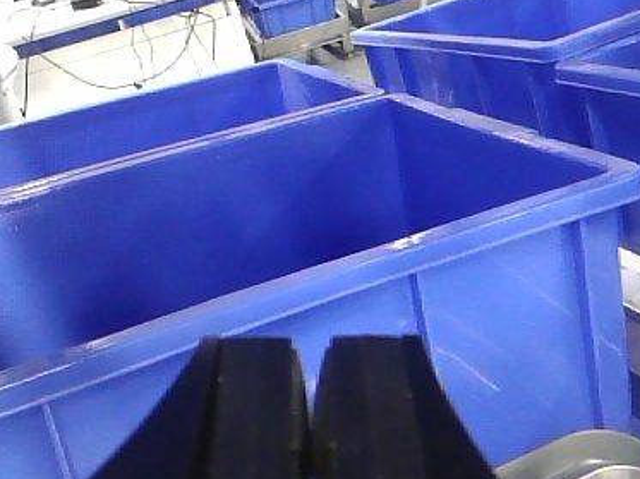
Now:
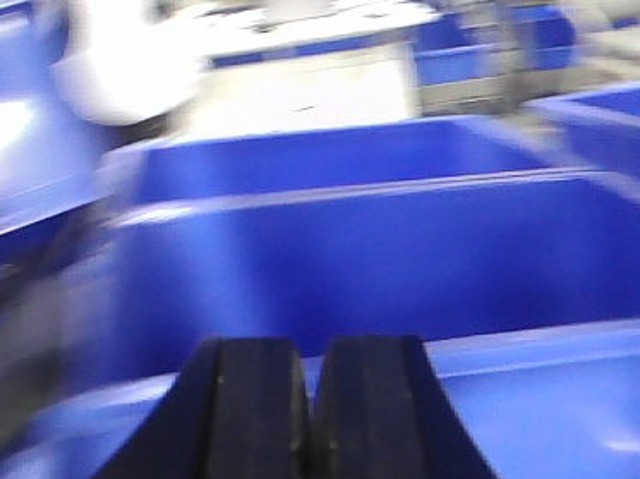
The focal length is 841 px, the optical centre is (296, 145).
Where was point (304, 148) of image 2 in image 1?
[105, 118]
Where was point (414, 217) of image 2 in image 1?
[211, 170]
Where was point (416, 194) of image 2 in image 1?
[209, 147]
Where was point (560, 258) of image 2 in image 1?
[369, 186]
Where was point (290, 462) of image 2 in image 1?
on the gripper
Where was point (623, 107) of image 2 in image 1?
[423, 25]
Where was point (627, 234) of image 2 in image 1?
[425, 150]
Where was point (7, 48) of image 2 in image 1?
out of view
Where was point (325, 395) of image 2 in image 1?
on the gripper
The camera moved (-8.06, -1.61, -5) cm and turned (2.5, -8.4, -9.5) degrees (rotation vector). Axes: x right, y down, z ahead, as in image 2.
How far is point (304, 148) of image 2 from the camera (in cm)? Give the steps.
Match in image 1: (105, 118)
Lens distortion: small
Without the rotation = (105, 118) rotated by (-2.5, 8.4, 9.5) degrees = (235, 134)
Shift in x = 235 - 304 = -69 px
Pixels from centre = 235 - 296 = -61 px
Depth = (focal length * move right - pixels from centre * move ahead) / shift = (841 * (-8.06) - (-61) * (-5)) / (-69) = (-6778.46 - 305) / (-69) = -7083.46 / (-69) = 102.7 cm
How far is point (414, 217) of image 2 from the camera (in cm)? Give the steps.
Match in image 1: (211, 170)
Lens distortion: small
Without the rotation = (211, 170) rotated by (-2.5, 8.4, 9.5) degrees = (328, 202)
Shift in x = 328 - 414 = -86 px
Pixels from centre = 328 - 296 = 32 px
Depth = (focal length * move right - pixels from centre * move ahead) / shift = (841 * (-8.06) - 32 * (-5)) / (-86) = (-6778.46 - (-160)) / (-86) = -6618.46 / (-86) = 77.0 cm
